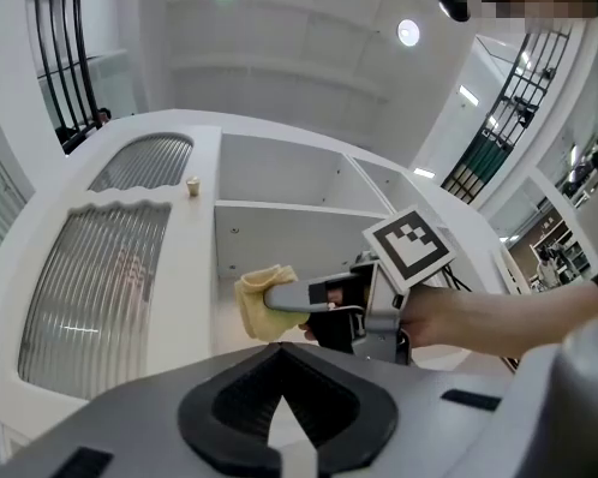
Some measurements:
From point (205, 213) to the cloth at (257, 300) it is 136 mm.
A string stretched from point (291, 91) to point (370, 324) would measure 4316 mm.
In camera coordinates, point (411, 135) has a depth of 3849 mm.
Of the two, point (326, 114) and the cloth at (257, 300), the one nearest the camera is the cloth at (257, 300).
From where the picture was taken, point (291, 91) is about 3170 mm away.
